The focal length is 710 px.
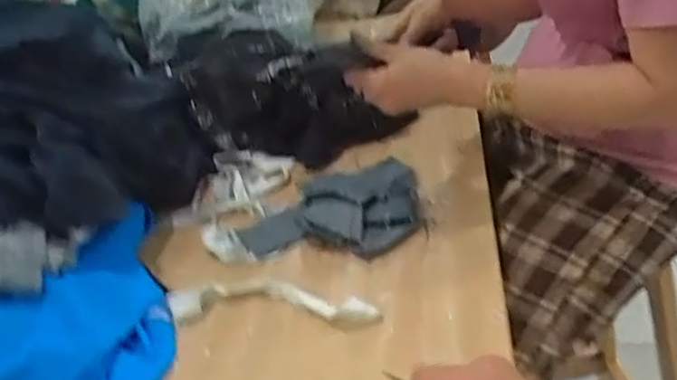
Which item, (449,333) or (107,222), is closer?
(449,333)

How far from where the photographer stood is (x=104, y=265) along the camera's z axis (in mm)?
755

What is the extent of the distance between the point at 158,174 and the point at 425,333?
409 mm

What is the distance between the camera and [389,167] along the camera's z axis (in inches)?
35.29

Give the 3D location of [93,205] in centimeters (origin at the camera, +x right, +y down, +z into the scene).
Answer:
(-26.9, 1.7, 78.0)

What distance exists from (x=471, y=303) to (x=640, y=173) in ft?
0.802

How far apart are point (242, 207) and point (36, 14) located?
313mm

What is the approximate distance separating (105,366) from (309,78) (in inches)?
16.74

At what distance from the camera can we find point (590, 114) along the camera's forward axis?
706 mm

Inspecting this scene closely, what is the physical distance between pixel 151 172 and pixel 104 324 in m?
0.244

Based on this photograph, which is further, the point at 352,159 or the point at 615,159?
the point at 352,159

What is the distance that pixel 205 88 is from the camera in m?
0.954

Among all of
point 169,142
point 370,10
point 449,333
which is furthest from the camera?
point 370,10

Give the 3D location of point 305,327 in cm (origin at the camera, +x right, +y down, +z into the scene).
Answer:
(-3.2, 13.3, 68.4)

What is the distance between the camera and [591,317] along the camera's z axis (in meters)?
0.734

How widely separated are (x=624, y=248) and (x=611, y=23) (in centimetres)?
23.7

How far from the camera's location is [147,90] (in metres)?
0.929

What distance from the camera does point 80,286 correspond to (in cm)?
70.5

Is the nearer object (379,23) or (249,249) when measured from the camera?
(249,249)

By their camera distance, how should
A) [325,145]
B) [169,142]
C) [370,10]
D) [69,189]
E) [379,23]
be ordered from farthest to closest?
[370,10], [379,23], [325,145], [169,142], [69,189]

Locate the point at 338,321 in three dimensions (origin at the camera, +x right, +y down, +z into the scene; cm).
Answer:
(0.0, 12.5, 67.5)

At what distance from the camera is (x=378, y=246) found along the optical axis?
77.1 centimetres

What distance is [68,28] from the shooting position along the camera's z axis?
29.96 inches
